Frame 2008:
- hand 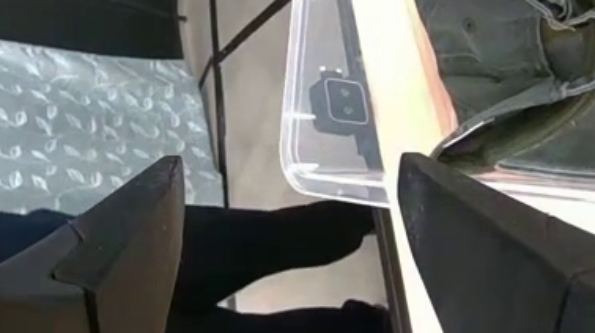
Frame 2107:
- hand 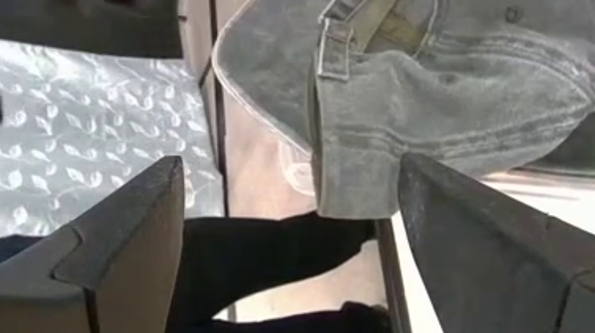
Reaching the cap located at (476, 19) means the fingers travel 0.076 metres right, 0.015 metres up and 0.100 metres forward.
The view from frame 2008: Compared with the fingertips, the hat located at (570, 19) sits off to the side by 0.164 metres right.
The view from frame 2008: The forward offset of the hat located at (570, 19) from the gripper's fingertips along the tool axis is 0.181 metres.
